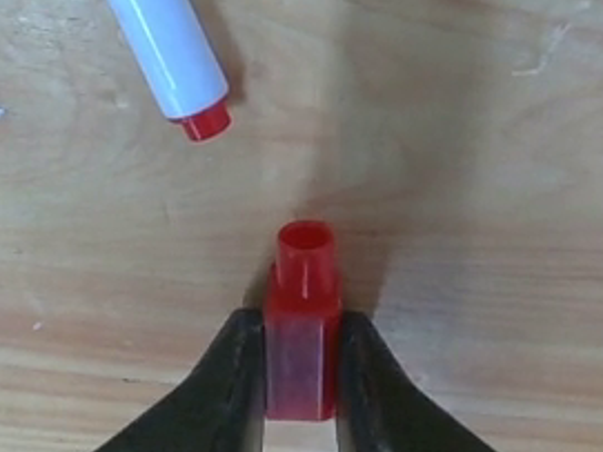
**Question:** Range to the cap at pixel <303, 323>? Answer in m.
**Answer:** roughly 0.137 metres

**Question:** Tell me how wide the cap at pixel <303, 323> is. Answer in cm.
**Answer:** roughly 1.2 centimetres

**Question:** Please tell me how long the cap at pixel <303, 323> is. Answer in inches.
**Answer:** roughly 1.3 inches

